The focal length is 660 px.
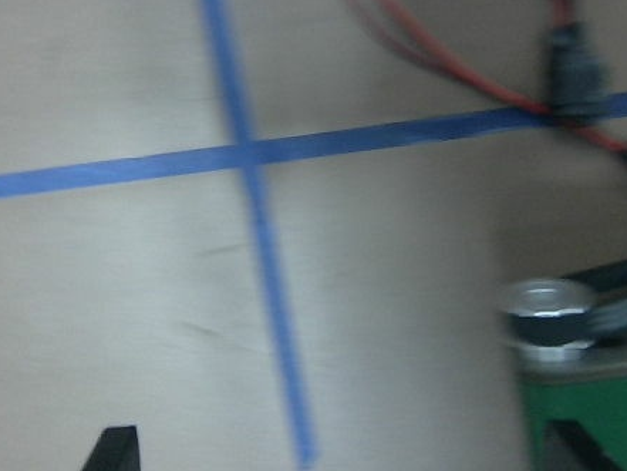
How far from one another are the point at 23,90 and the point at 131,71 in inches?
1.83

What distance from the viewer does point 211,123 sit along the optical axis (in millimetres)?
270

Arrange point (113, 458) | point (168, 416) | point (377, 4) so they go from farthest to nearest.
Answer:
point (168, 416) > point (377, 4) > point (113, 458)

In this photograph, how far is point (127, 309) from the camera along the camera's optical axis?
11.69 inches

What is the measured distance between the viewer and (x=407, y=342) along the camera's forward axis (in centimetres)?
30.1

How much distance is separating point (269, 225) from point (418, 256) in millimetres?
66

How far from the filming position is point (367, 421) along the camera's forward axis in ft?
1.029

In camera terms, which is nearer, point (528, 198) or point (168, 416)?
point (528, 198)

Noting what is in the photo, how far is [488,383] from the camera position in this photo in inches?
12.04

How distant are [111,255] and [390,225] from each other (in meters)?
0.123

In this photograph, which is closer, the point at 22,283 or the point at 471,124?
the point at 471,124

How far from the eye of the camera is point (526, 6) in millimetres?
256

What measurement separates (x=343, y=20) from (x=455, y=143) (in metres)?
0.068

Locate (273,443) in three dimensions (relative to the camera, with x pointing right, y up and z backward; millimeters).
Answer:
(-19, -98, -318)

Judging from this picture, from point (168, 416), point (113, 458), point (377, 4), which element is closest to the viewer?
point (113, 458)

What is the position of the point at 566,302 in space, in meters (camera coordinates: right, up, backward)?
(0.083, -0.022, -0.222)

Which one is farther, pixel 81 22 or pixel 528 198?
pixel 528 198

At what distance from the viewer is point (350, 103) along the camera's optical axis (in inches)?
10.54

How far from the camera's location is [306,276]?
0.956 ft

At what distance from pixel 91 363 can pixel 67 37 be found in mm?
147

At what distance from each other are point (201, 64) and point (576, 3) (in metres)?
0.149

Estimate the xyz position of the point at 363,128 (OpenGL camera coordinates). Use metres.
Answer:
(0.020, 0.044, -0.271)

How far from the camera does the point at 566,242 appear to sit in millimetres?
286
